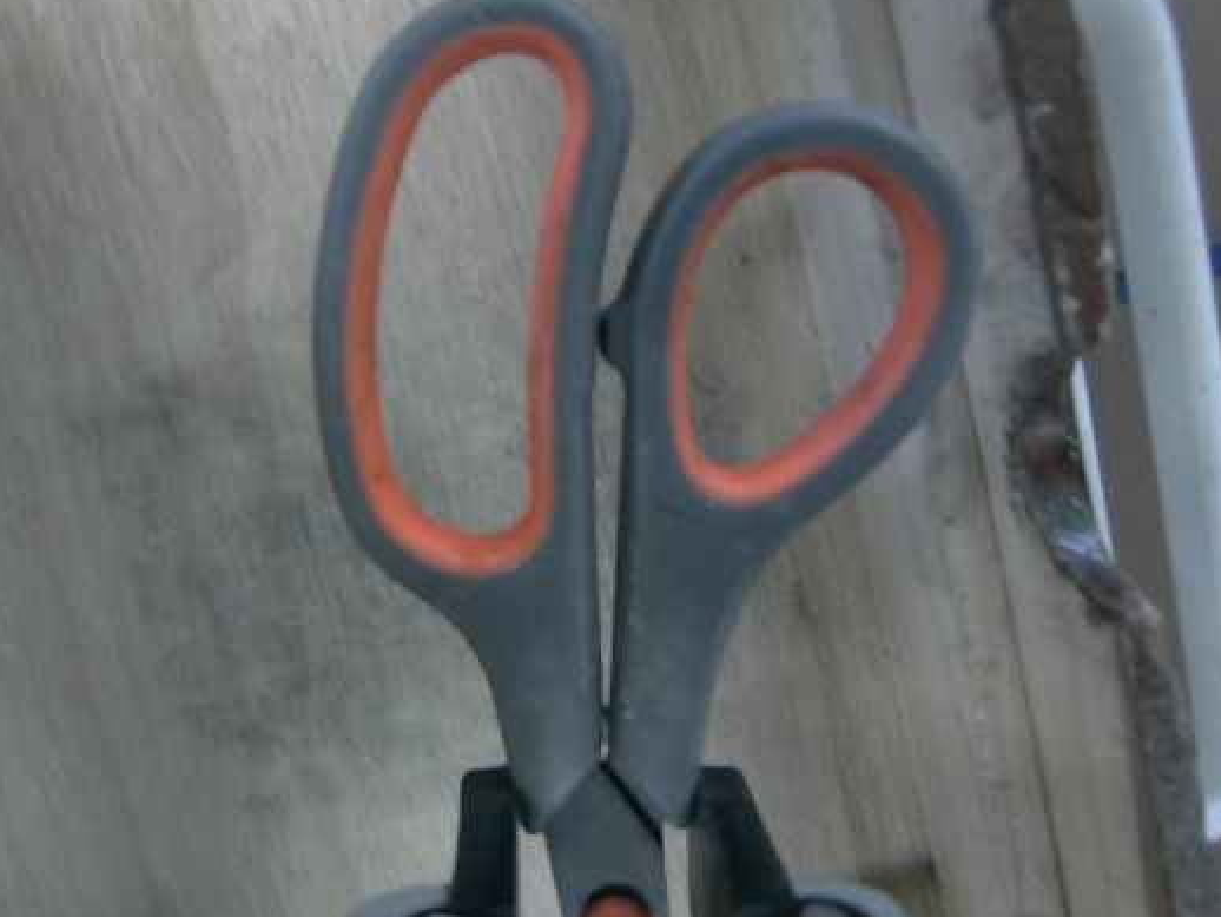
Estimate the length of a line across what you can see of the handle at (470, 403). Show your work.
True size ≈ 3.4 cm
Opposite edges: (318, 396), (589, 409)
Apparent size = √((589 − 318)² + (409 − 396)²) = 271 px
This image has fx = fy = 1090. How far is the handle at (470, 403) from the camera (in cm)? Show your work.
Distance = focal length × true size / apparent size = 1090 × 3.4 / 271 = 13.7 cm
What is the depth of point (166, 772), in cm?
22.0
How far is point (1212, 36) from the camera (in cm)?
31.4
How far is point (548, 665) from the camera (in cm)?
14.3
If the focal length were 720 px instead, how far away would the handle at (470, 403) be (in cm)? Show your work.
Distance = focal length × true size / apparent size = 720 × 3.4 / 271 = 9.0 cm
